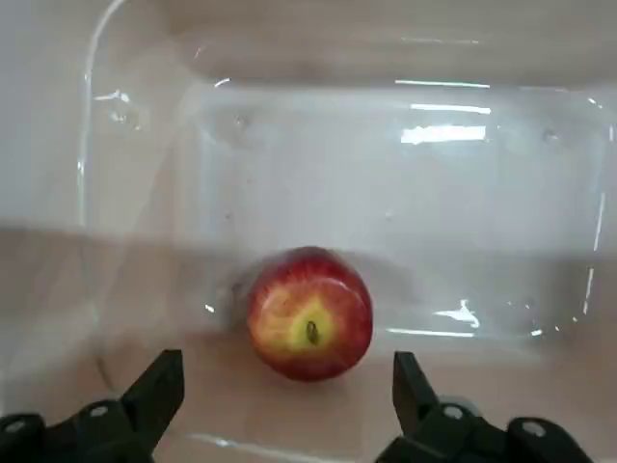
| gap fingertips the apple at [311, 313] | 4.7 centimeters |
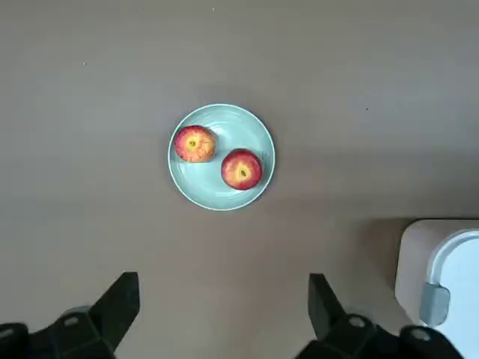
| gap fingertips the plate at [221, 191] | 41.6 centimeters |
